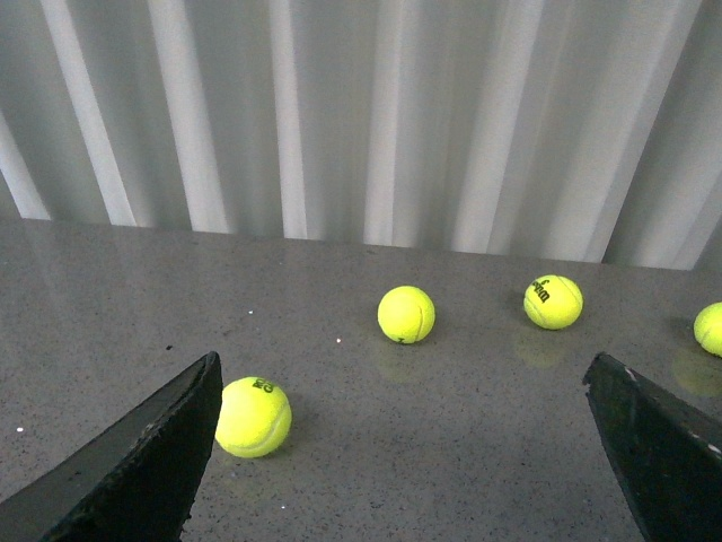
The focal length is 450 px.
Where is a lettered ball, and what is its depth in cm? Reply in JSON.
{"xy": [553, 298], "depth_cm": 53.7}
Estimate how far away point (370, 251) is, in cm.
72.8
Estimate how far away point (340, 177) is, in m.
0.70
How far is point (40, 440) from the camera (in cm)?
39.1
